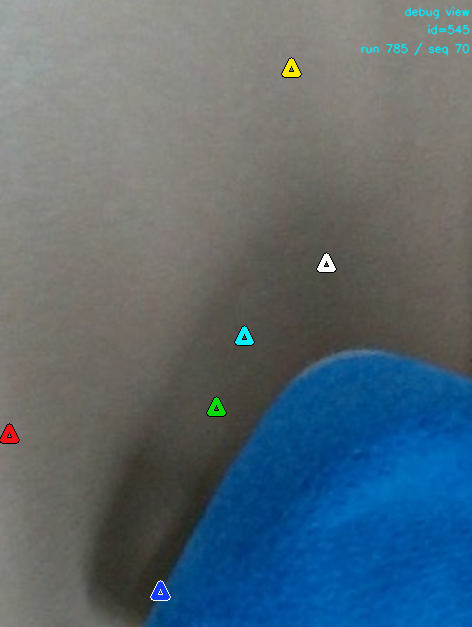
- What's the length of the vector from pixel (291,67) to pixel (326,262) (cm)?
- 3.6 cm or so.
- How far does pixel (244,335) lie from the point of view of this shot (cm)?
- About 16.1 cm.
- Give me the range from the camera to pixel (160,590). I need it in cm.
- Approximately 15.7 cm.
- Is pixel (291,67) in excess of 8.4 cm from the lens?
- Yes
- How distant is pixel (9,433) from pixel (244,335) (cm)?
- approx 4.5 cm
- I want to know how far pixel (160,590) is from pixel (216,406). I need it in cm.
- Around 3.6 cm.
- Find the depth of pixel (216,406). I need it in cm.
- Its depth is about 15.9 cm.
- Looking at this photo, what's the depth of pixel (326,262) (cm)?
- 16.6 cm or so.
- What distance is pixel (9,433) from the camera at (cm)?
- Roughly 14.9 cm.
